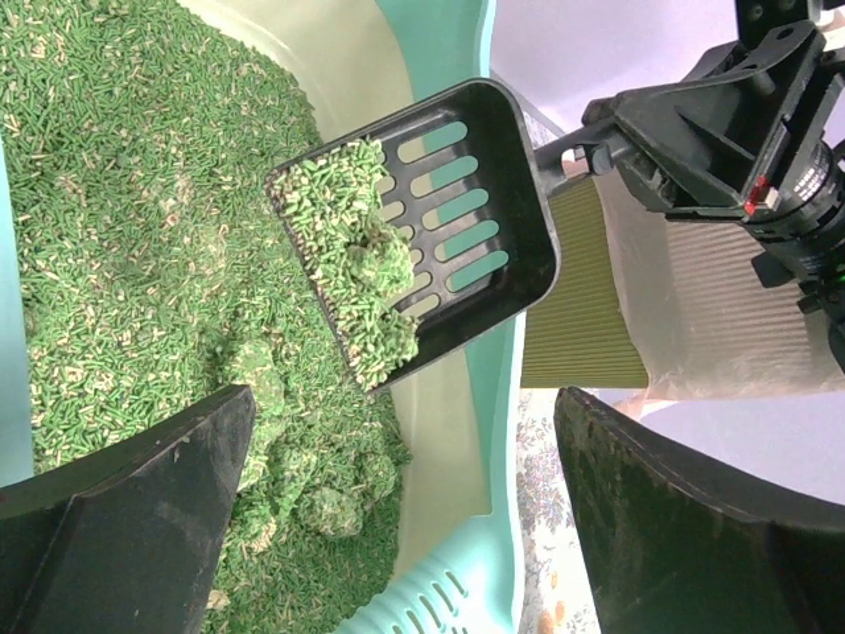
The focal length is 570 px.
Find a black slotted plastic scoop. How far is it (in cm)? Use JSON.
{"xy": [477, 218], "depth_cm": 26.2}
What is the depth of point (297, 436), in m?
0.36
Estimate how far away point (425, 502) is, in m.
0.41
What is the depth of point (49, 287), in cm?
26.1
